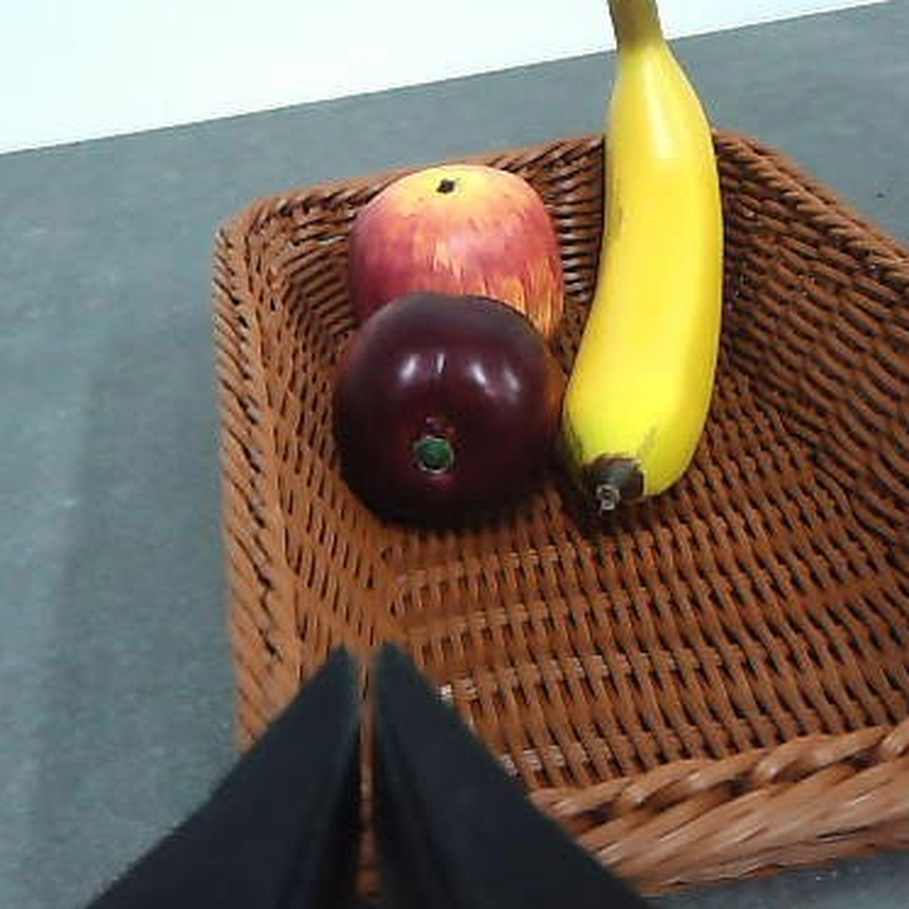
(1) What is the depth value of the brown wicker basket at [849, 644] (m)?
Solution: 0.262 m
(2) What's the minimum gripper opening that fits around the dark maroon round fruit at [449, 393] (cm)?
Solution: 6.0 cm
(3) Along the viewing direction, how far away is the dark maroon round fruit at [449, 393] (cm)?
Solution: 28.6 cm
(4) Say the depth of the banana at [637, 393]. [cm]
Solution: 29.1 cm
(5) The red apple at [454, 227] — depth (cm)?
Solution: 33.7 cm
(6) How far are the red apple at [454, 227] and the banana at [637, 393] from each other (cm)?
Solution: 8.2 cm
